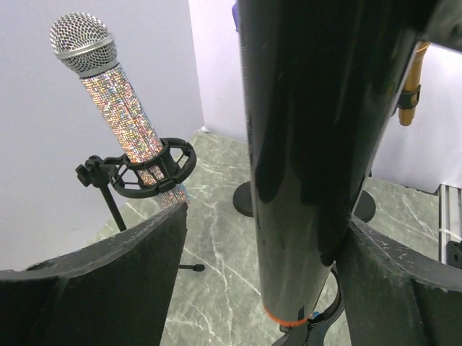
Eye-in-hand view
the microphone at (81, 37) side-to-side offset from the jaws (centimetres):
left: 15.7
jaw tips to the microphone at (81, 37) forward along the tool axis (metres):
0.175
